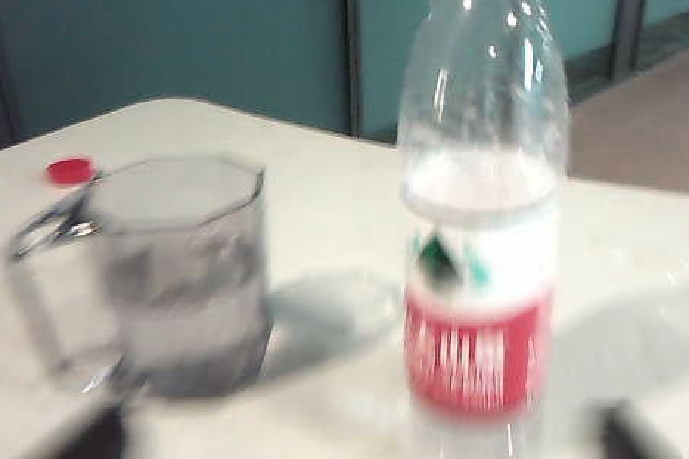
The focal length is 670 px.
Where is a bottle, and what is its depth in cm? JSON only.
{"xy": [484, 101], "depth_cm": 21.6}
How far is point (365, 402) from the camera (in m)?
0.323
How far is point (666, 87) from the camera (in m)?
3.494
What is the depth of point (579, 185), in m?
0.554
